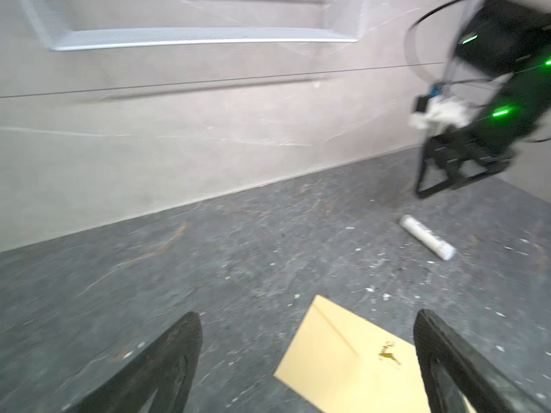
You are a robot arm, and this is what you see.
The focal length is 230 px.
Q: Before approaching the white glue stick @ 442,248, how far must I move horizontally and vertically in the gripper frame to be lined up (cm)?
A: right: 23.7 cm, down: 16.7 cm
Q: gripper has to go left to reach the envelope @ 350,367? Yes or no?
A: no
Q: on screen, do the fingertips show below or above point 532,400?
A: above
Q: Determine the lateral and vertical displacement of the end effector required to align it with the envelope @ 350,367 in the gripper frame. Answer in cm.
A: right: 5.2 cm, down: 20.4 cm
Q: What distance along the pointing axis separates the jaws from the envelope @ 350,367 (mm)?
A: approx. 96 mm
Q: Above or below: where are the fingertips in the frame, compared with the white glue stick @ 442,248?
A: below
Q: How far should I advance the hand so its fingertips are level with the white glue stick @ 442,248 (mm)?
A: approx. 253 mm
